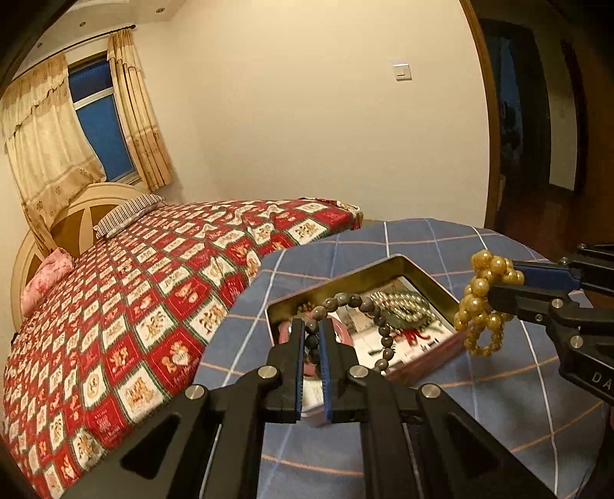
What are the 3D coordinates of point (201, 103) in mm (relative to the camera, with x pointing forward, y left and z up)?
(1663, 1014, 1517)

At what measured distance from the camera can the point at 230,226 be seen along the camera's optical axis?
646 millimetres

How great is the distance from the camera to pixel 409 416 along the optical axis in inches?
2.46

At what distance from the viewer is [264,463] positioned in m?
0.156

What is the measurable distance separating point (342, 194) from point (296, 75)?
2.933 feet

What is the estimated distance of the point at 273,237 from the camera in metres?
0.513

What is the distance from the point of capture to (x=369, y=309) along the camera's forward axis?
0.135 metres

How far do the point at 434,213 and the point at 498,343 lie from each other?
135.2cm

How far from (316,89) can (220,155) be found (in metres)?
1.201

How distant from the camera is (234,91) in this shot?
4.716 feet

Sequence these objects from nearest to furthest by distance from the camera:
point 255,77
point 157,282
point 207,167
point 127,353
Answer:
point 127,353 → point 157,282 → point 255,77 → point 207,167

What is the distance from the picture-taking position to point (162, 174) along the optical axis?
5.619 ft

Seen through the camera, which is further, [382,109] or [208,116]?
[208,116]

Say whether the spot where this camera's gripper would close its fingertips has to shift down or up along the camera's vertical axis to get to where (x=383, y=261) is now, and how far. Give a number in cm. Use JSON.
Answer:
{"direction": "up", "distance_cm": 3.9}

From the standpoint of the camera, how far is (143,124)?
142.0cm

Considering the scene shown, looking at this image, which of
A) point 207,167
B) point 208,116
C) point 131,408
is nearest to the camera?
point 131,408

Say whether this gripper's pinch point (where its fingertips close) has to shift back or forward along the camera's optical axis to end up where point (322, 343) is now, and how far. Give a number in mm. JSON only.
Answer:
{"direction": "back", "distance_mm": 29}

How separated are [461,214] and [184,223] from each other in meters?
1.444

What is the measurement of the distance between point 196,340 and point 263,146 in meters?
1.693

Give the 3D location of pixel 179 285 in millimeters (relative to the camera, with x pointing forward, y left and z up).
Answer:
(436, 270, -43)

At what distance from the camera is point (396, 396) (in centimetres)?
7.0

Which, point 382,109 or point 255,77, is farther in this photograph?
point 255,77

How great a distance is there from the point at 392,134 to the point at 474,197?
58.7cm

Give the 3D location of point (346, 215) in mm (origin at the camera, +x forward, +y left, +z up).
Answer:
(596, -95, 126)

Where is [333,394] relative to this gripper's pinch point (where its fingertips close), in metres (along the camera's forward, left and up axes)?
(-0.058, -0.008, -0.011)

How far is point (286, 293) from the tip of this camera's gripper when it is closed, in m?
0.226
